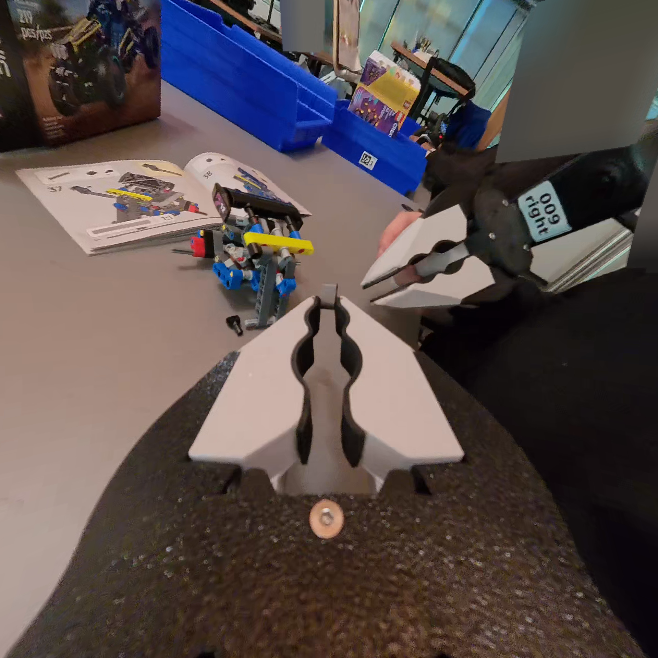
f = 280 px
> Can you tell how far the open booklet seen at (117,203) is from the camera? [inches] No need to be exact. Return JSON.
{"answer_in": 9}
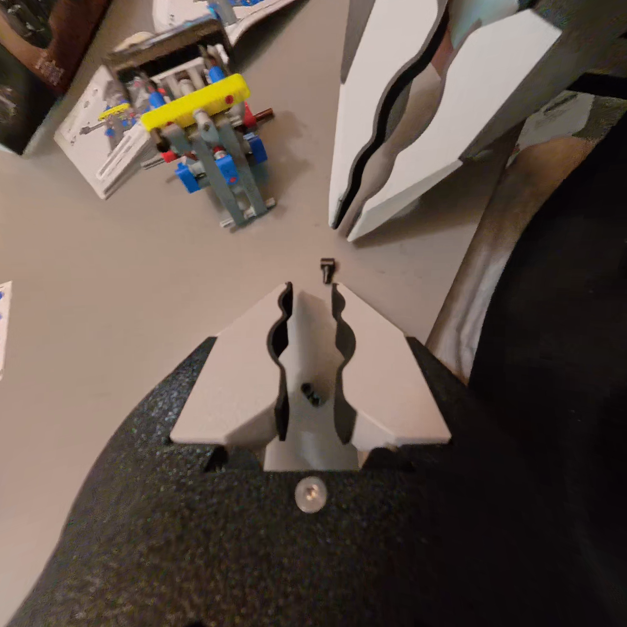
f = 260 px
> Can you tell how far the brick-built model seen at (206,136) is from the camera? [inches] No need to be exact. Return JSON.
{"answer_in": 5}
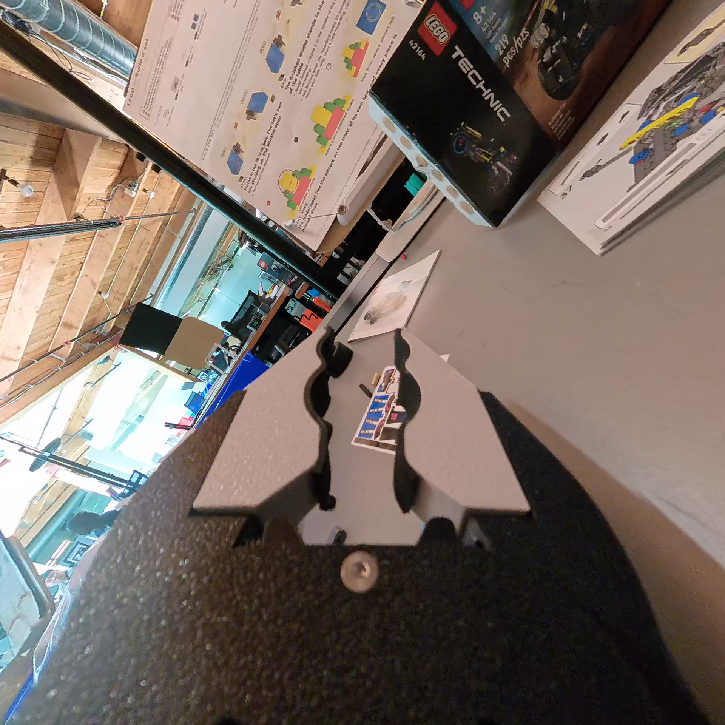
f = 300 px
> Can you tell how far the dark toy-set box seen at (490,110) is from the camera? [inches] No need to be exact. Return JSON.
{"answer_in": 9}
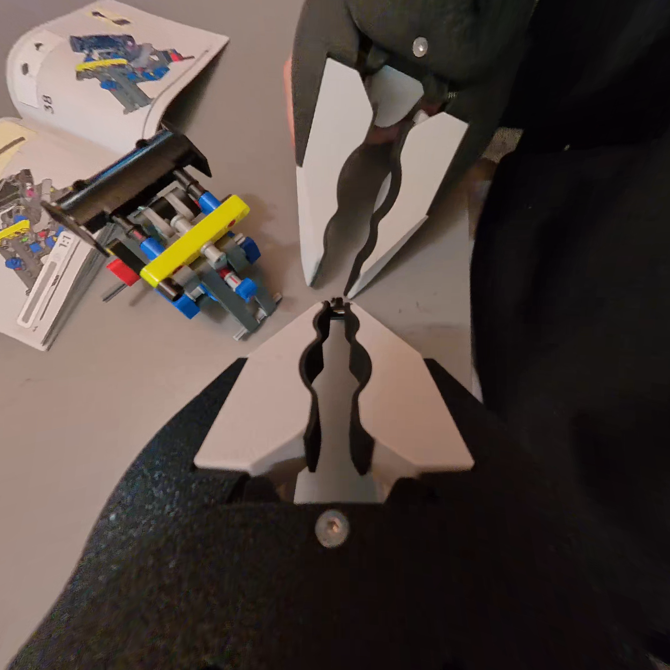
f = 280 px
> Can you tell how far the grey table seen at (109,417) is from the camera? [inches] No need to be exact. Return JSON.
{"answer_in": 7}
